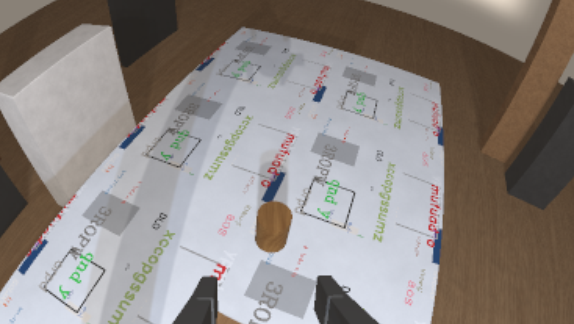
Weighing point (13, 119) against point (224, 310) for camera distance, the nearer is point (224, 310).
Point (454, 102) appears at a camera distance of 2.433 m.
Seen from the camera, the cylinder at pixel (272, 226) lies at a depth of 0.416 m.
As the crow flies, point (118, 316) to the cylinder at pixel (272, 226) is 0.244 m.
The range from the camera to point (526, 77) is 1.577 m.
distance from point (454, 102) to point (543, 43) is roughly 1.059 m
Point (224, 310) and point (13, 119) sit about 1.155 m from each other.
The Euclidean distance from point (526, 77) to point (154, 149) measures 2.033 m.
